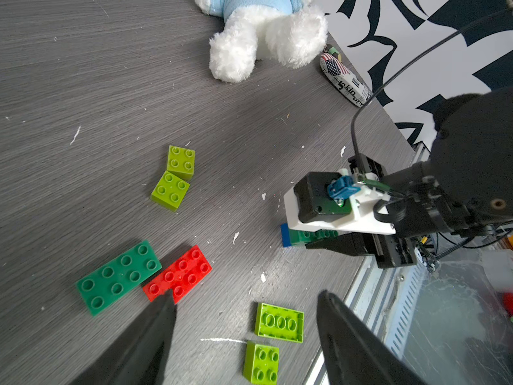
sideways offset of the teddy bear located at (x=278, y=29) from fingertips:
right by 5cm
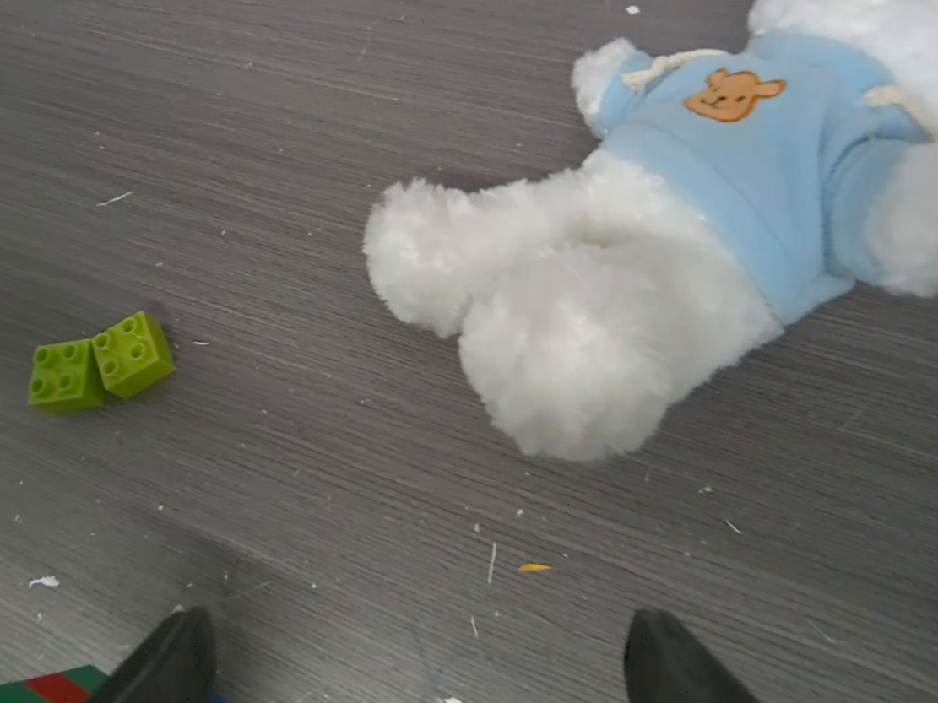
sideways offset of the fluffy plush teddy bear from fingertips:
right by 14cm
